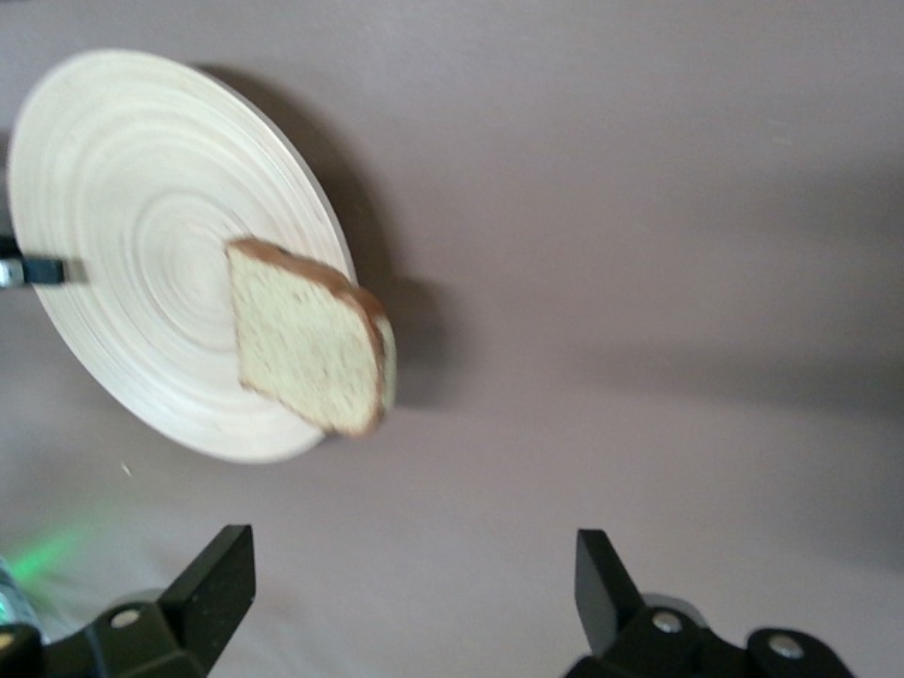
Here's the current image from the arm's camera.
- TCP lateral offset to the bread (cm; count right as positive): -7.4
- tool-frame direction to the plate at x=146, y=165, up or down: up
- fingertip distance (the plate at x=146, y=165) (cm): 35.1
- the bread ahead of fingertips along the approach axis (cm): 18.1
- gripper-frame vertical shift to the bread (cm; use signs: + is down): -4.5
